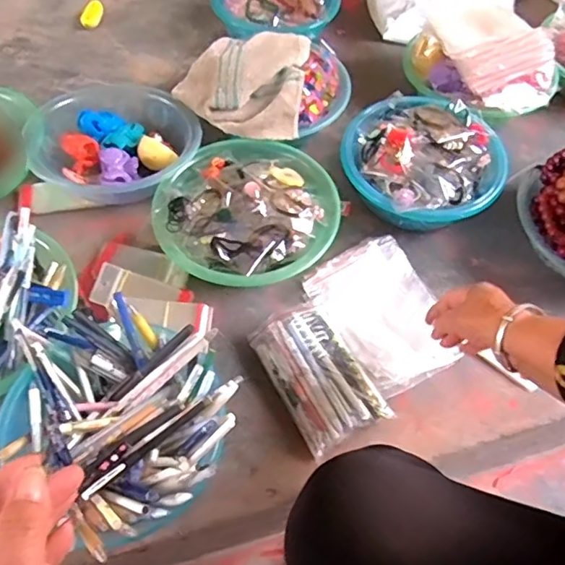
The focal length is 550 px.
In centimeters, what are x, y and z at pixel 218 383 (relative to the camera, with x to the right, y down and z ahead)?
(-6.6, 10.4, 56.4)

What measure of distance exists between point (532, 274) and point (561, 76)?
14.62 inches

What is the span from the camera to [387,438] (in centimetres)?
62.3

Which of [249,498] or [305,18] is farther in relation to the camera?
[305,18]

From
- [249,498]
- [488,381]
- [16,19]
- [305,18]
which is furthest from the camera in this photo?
[16,19]

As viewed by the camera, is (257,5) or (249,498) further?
(257,5)

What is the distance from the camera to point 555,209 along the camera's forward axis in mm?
693

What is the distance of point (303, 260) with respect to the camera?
2.263ft

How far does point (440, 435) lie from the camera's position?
0.633 metres

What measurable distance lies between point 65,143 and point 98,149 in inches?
2.17

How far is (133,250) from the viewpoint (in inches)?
29.05

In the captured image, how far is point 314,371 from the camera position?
2.045ft

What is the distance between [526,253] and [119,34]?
83.0 cm

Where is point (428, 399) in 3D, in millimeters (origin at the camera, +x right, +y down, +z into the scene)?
(174, 138, 649)

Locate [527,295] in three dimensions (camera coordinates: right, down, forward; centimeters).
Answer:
(32.6, 1.8, 72.7)

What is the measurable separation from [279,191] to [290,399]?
0.870 feet

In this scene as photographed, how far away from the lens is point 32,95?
0.954 meters

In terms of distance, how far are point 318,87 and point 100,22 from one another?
19.80 inches

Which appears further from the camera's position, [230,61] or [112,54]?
[112,54]

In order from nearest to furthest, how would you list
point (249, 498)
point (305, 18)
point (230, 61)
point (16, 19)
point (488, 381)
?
point (249, 498), point (488, 381), point (230, 61), point (305, 18), point (16, 19)

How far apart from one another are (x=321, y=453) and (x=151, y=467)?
0.603 ft

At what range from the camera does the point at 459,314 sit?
0.536 meters

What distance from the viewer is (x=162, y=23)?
105.8cm
